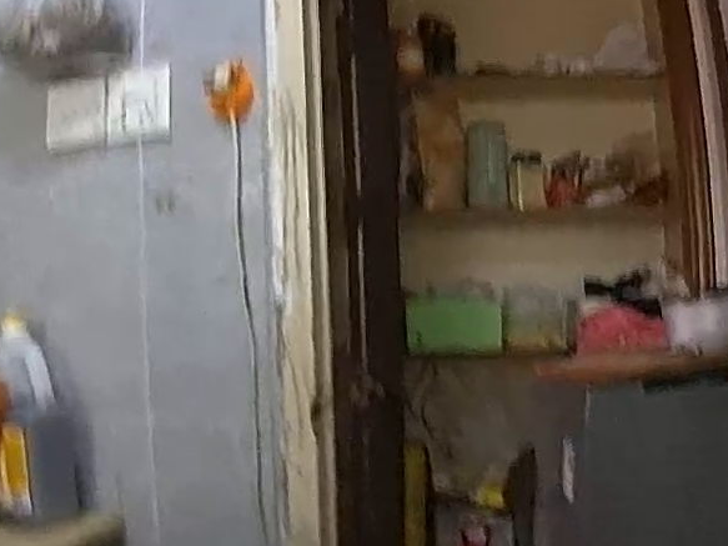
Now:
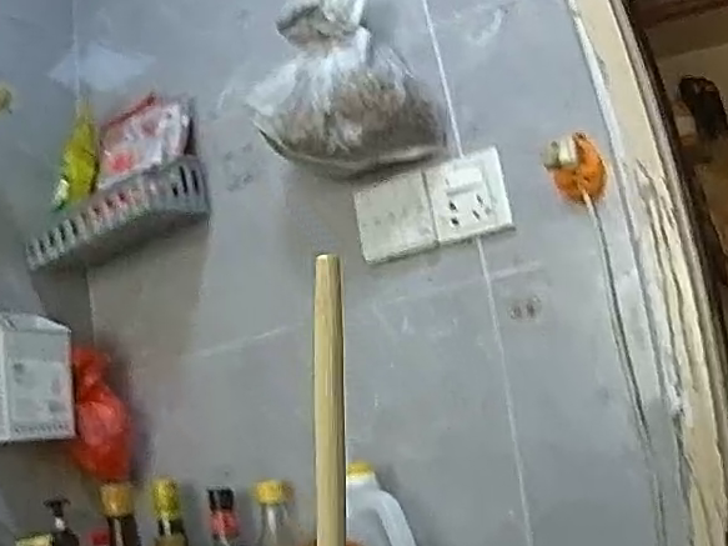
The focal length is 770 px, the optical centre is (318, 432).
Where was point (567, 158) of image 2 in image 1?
[221, 81]
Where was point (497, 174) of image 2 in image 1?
[165, 88]
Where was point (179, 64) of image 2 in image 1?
out of view
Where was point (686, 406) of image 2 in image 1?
[288, 298]
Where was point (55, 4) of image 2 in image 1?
out of view
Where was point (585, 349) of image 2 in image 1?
[210, 241]
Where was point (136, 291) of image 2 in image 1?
out of view
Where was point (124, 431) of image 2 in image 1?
out of view
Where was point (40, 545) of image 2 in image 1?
out of view
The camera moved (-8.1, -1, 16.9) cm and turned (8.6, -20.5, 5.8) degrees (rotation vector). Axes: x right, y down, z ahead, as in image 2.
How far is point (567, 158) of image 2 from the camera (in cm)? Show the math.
Same point in image 1: (221, 81)
Lens distortion: too large to triangulate
Depth by eye ≈ 67.8 cm
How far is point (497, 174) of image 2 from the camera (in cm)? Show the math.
Same point in image 1: (165, 88)
Lens distortion: too large to triangulate
Depth by eye ≈ 73.4 cm
